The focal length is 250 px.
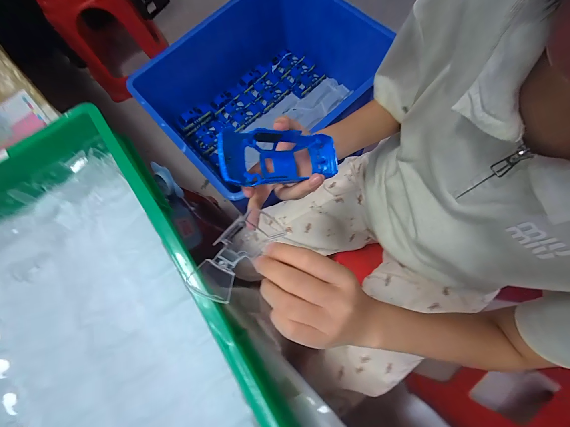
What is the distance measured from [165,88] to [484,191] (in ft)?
2.88

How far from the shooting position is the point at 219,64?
0.83 meters

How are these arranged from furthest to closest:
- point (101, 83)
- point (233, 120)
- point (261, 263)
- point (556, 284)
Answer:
point (101, 83) → point (233, 120) → point (556, 284) → point (261, 263)

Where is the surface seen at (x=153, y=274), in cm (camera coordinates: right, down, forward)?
(-16.8, 7.8, 31.7)

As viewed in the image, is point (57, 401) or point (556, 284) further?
point (57, 401)

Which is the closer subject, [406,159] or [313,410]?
[313,410]

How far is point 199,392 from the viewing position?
0.28 m

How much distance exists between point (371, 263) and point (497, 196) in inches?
13.99

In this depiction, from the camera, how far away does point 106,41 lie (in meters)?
1.21

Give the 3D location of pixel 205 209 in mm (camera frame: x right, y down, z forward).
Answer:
(-351, -19, 1098)

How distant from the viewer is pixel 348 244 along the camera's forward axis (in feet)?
1.81

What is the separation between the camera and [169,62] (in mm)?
726

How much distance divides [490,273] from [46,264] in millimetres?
577

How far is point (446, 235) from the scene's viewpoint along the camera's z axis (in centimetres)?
34.1

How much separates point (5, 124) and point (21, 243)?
26.4 centimetres

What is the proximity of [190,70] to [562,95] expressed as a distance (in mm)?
872

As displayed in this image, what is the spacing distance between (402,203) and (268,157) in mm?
262

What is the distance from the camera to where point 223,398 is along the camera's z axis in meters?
0.28

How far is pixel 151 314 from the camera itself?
0.31 metres

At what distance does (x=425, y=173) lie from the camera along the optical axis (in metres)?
0.37

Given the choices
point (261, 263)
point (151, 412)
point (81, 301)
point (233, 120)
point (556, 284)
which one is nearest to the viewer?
point (261, 263)

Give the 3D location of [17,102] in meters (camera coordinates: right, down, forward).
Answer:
(-0.490, -0.204, 0.454)

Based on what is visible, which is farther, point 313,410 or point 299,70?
point 299,70
